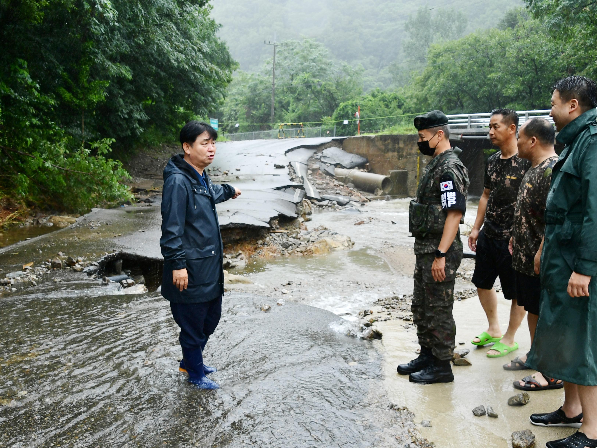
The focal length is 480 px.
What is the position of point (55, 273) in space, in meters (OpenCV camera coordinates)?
(-3.04, 0.62, 5.99)

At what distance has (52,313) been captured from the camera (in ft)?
14.9

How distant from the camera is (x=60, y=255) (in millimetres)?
6615

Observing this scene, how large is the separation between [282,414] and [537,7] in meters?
19.2

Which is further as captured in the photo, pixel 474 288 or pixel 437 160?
pixel 474 288

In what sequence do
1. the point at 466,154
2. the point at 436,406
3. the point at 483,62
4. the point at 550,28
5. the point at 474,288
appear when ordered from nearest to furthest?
the point at 436,406 < the point at 474,288 < the point at 550,28 < the point at 466,154 < the point at 483,62

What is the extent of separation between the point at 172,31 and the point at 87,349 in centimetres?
1328

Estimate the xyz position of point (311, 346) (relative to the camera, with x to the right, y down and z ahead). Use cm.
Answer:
(11, 103, 406)

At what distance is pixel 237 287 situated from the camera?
20.9ft

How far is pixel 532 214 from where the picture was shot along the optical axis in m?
3.33

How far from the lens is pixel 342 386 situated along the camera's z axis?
10.9 feet

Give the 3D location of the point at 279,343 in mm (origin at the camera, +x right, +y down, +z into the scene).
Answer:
(-161, 1006, 4091)

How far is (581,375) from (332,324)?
2.58 meters

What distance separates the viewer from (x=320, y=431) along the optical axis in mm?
2734

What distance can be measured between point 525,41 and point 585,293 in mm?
29710

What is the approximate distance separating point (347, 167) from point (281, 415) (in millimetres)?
21271

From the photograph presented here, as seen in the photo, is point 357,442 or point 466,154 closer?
point 357,442

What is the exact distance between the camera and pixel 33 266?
612cm

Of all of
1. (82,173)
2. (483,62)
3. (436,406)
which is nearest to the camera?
(436,406)

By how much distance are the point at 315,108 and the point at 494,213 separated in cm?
5076

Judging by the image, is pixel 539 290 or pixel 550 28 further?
pixel 550 28

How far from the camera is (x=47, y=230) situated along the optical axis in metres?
8.48

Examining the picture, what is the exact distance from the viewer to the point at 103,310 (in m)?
4.72
